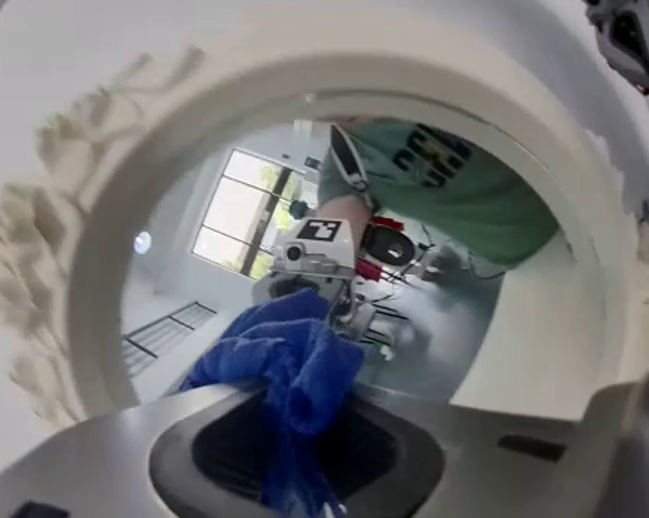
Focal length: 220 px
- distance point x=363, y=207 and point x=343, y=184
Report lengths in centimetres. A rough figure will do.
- 8 centimetres
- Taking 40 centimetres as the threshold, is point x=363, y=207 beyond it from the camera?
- Yes
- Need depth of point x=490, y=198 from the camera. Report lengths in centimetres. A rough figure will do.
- 48 centimetres
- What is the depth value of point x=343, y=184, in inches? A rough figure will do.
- 22 inches
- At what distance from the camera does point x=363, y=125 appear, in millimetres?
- 474 millimetres
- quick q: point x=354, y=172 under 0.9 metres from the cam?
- Yes
